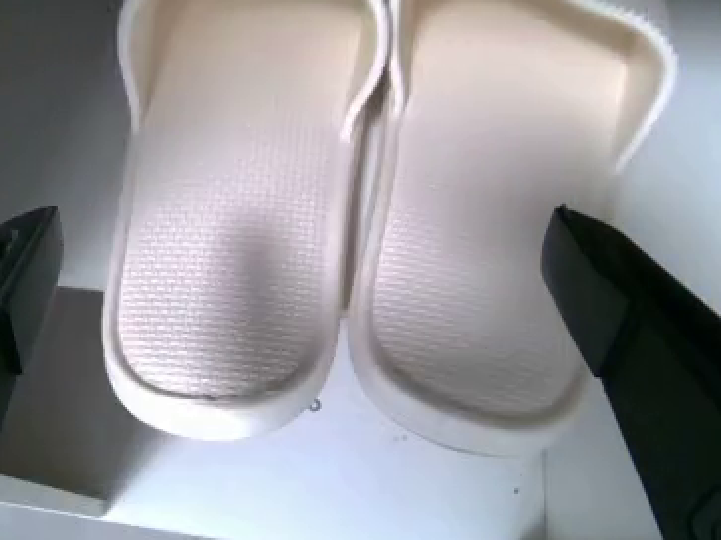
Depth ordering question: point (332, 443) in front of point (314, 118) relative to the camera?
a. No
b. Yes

a.

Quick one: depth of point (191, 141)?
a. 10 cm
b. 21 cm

b.

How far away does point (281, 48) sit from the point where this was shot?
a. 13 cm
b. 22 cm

b.

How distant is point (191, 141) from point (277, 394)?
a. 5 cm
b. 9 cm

b.

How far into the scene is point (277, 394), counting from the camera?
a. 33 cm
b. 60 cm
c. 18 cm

c.

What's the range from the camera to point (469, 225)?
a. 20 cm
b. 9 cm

a.

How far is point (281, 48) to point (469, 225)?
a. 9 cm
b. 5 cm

a.

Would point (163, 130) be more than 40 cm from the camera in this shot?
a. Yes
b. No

b.

